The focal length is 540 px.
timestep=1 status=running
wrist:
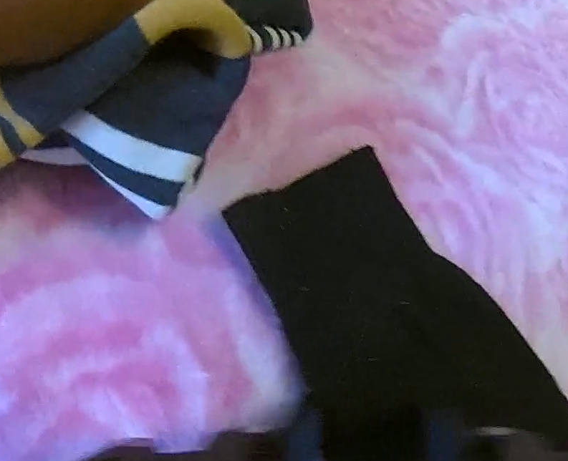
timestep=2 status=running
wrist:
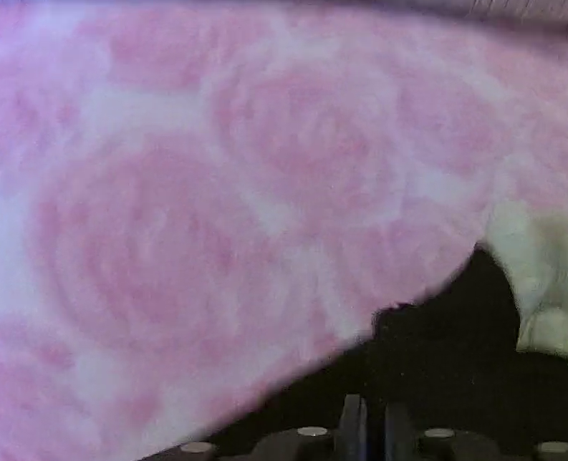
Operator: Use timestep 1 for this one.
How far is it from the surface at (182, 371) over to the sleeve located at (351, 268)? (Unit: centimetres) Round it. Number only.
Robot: 7
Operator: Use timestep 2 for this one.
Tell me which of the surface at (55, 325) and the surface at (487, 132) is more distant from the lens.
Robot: surface at (487, 132)
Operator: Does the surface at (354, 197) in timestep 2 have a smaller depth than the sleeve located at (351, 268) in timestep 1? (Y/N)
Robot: N
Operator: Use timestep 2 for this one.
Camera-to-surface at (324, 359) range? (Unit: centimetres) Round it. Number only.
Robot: 22
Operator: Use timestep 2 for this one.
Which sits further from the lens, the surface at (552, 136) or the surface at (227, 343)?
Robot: surface at (552, 136)
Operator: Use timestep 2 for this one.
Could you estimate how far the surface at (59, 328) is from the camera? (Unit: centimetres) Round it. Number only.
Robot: 21
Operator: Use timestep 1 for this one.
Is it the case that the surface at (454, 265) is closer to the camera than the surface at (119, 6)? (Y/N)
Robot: N
